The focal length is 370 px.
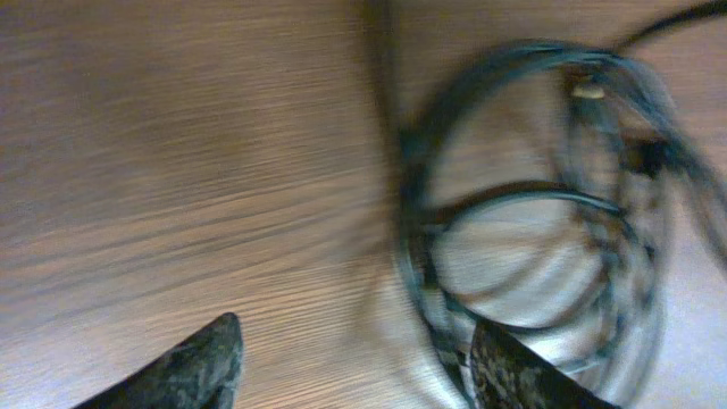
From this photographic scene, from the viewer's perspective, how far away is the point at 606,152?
197 millimetres

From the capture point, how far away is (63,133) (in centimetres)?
12.7

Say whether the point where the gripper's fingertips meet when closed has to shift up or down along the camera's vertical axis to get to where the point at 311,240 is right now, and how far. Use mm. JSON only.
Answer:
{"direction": "up", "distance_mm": 19}

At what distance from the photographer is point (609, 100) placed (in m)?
0.19

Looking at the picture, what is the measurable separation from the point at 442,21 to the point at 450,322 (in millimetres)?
140

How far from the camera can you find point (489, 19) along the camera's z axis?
0.17m

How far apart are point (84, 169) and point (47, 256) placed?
0.110 ft

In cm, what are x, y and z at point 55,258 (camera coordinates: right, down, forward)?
(-11.1, 1.9, 13.0)

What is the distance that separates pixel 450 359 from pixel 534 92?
0.14 m

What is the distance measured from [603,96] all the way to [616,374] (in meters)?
0.17

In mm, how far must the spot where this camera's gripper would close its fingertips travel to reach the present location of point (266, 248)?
70

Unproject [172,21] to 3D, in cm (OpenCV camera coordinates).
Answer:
(-7.0, -6.7, 13.2)

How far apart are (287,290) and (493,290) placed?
0.10 m

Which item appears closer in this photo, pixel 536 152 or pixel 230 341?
pixel 230 341

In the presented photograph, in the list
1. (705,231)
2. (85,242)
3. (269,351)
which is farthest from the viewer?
(705,231)

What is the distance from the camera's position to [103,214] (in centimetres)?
13.3

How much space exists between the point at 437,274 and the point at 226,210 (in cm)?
9.9

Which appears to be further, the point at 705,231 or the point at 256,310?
the point at 705,231

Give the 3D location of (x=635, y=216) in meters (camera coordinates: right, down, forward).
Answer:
(0.155, 0.006, 0.209)

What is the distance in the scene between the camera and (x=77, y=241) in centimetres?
13.2

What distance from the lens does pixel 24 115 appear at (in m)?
0.12

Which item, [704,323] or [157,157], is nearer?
[157,157]

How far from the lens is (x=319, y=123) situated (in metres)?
0.15

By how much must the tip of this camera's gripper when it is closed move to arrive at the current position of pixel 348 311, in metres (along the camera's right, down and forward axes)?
(-0.006, 0.014, 0.070)

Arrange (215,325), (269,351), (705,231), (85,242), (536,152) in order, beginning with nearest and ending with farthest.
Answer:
1. (215,325)
2. (85,242)
3. (269,351)
4. (536,152)
5. (705,231)

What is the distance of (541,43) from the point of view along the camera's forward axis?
0.581 ft

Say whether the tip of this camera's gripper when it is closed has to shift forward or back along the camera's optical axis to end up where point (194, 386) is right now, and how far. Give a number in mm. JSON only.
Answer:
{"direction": "back", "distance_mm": 28}
